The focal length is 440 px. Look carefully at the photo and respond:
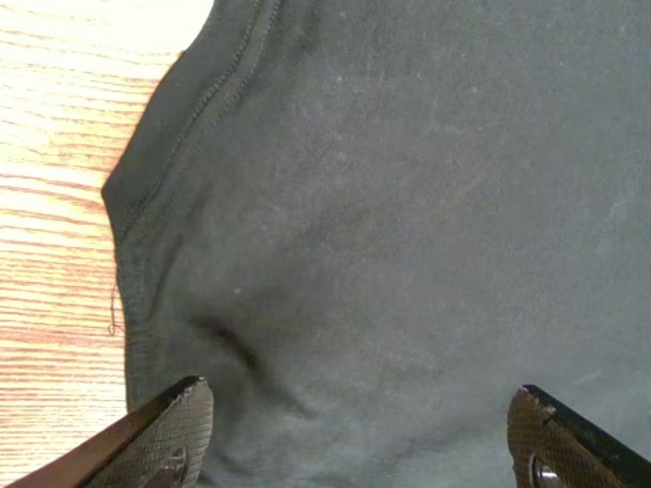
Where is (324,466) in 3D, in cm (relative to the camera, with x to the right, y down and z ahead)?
(0.0, 12.1, 23.9)

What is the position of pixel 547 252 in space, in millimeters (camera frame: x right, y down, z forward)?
(124, 5, 235)

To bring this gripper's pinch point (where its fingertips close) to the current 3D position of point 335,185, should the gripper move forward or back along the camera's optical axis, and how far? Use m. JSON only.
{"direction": "forward", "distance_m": 0.115}

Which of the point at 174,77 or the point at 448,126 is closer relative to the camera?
the point at 174,77

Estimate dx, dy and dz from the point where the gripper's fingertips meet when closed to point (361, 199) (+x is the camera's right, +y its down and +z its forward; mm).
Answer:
(10, -55, 118)

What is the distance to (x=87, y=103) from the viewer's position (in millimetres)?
191

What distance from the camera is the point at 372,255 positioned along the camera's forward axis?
0.725 feet

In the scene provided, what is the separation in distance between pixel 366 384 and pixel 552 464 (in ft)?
0.54

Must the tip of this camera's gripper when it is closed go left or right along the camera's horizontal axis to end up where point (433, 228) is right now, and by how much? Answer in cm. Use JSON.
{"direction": "right", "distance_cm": 4.8}

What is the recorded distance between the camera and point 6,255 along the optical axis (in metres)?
0.20

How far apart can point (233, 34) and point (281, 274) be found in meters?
0.11

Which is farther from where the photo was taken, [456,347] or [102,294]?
[456,347]

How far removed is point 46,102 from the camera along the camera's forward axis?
189 mm

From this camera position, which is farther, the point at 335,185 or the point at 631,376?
the point at 631,376

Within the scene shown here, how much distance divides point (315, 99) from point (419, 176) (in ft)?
0.20

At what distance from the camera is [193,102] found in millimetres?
196

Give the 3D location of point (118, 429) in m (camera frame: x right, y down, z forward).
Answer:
(-0.032, 0.029, 0.072)

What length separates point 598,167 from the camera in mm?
231

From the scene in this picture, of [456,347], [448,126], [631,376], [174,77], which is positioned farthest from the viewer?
[631,376]

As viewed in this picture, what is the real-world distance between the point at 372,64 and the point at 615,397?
249 mm

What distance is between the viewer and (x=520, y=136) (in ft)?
0.72

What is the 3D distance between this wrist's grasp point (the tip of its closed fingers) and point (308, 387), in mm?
139

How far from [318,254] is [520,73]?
0.14m

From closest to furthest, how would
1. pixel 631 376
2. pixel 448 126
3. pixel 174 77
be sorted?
pixel 174 77 < pixel 448 126 < pixel 631 376

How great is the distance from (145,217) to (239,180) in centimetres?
4.4

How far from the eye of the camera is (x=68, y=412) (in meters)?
0.21

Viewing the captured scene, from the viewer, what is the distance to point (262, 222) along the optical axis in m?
0.21
